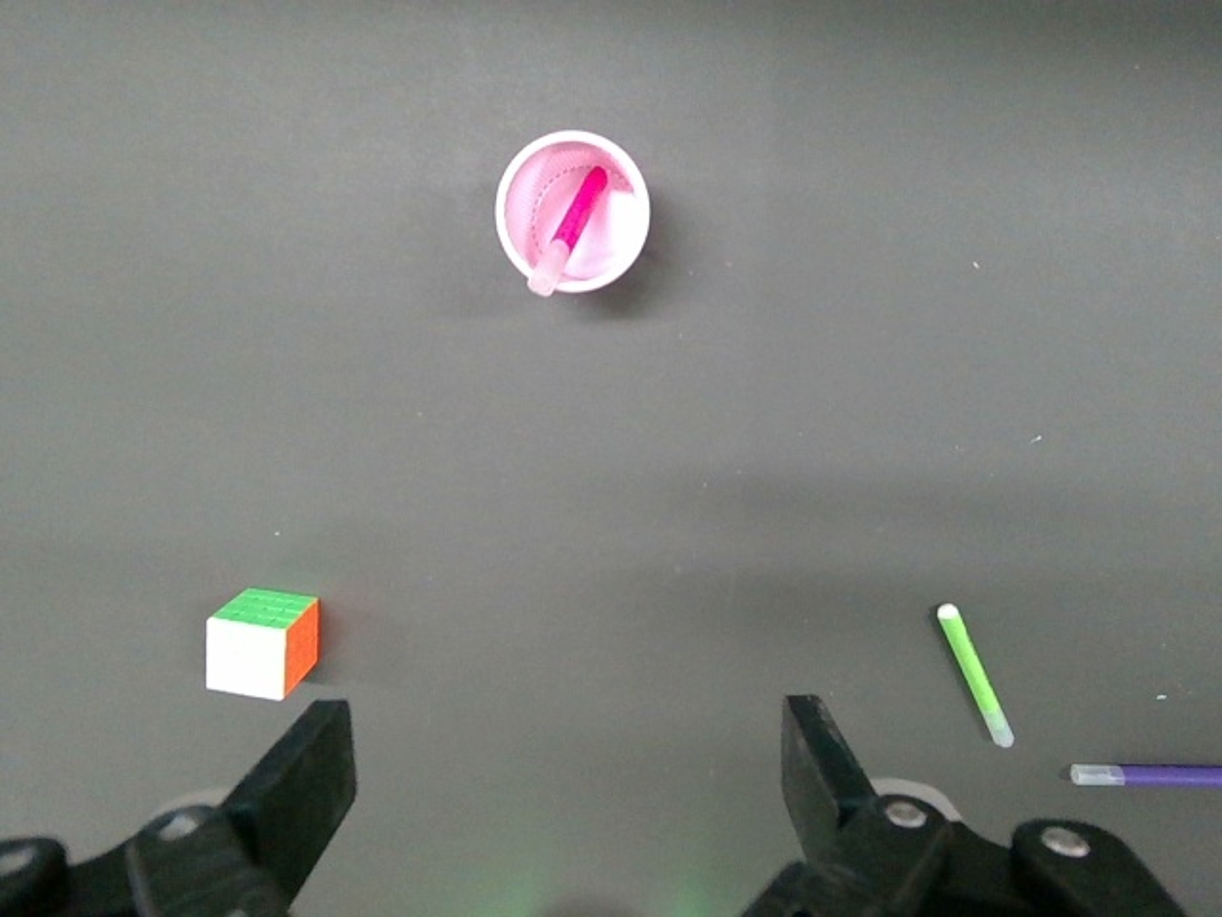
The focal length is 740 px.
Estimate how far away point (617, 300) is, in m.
0.533
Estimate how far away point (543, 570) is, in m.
0.587
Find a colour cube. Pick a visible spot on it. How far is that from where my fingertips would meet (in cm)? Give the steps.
Where the fingertips would meet: at (570, 746), depth ≈ 16.4 cm
Colour cube: at (262, 642), depth ≈ 55.4 cm
Ahead = object depth − fingertip depth = 55.4 − 16.4 = 39.0 cm
Right of the fingertips ≈ -25.7 cm
Down from the fingertips ≈ 7.0 cm
Distance = √(ahead² + right² + down²) = √(39.0² + (-25.7)² + 7.0²) = 47.2 cm
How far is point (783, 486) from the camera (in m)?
0.560
